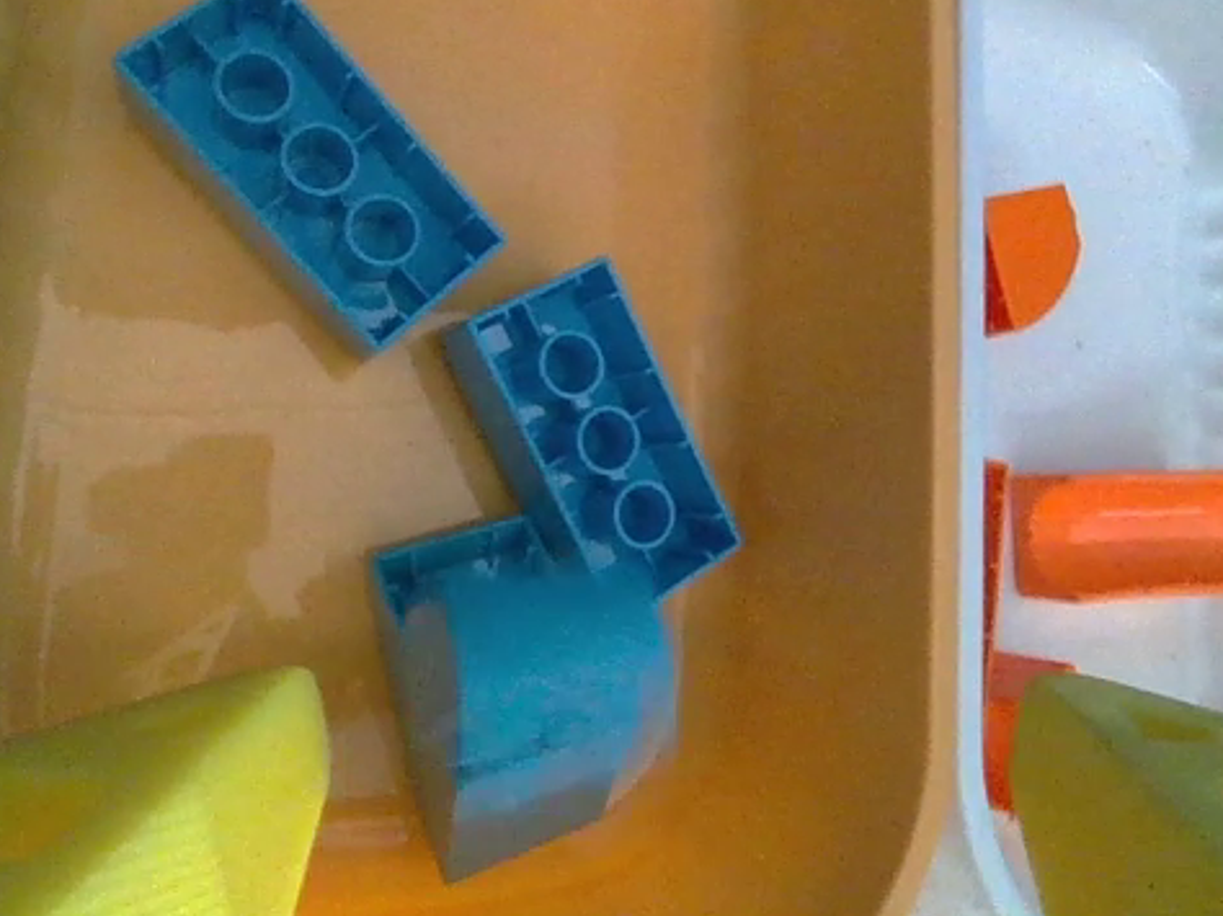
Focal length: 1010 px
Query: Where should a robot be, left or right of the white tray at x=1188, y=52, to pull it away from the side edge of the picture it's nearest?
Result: left
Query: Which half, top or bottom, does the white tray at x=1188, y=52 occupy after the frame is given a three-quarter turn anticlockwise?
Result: bottom
